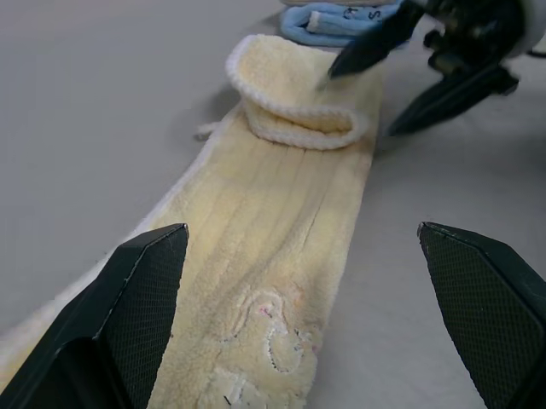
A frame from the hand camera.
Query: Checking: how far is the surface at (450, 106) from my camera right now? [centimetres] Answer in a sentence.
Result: The distance between the lens and the surface at (450, 106) is 19.7 centimetres.
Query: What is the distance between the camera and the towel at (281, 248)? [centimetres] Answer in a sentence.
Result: Looking through the camera, the towel at (281, 248) is about 17.7 centimetres away.
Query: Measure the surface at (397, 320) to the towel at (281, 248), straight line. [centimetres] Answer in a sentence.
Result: The surface at (397, 320) and the towel at (281, 248) sit about 6.5 centimetres from each other.
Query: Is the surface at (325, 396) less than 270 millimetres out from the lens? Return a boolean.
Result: True
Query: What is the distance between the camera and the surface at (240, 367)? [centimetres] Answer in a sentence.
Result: In camera coordinates, the surface at (240, 367) has a depth of 12.8 centimetres.
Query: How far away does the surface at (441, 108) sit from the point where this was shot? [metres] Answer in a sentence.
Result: The distance between the lens and the surface at (441, 108) is 0.196 metres.
